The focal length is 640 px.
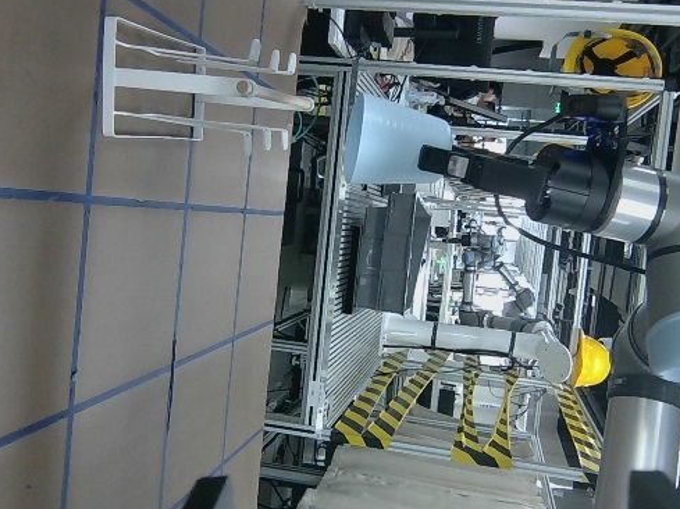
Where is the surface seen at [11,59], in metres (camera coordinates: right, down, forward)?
(-0.297, -0.177, 0.601)

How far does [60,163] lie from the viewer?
68.2 centimetres

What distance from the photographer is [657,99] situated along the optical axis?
1.891m

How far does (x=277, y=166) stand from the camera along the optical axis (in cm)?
135.0

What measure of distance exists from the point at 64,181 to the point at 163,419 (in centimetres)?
43.4

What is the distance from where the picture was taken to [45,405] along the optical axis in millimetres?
706

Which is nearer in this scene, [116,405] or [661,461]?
[661,461]

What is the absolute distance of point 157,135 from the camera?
863 millimetres

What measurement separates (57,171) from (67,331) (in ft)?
0.581

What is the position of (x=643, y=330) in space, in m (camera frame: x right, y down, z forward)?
(0.283, 0.071, 0.588)

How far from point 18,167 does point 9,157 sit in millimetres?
16

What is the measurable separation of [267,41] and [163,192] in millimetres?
456

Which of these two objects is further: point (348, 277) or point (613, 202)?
point (348, 277)

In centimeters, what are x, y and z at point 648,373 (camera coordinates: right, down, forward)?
(29.8, 11.5, 60.6)

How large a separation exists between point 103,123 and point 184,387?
46.6 centimetres

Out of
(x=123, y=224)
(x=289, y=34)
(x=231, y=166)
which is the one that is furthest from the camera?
(x=289, y=34)

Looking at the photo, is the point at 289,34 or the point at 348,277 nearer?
the point at 289,34

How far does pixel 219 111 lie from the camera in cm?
103.7

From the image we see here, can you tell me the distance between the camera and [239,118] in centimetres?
112.4

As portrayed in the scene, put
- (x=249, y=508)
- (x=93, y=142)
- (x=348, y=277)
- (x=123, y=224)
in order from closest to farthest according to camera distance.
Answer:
(x=93, y=142) → (x=123, y=224) → (x=249, y=508) → (x=348, y=277)

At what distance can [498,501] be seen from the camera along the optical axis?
2.754m

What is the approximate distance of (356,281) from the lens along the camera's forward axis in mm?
2235

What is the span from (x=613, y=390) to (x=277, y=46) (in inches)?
36.24
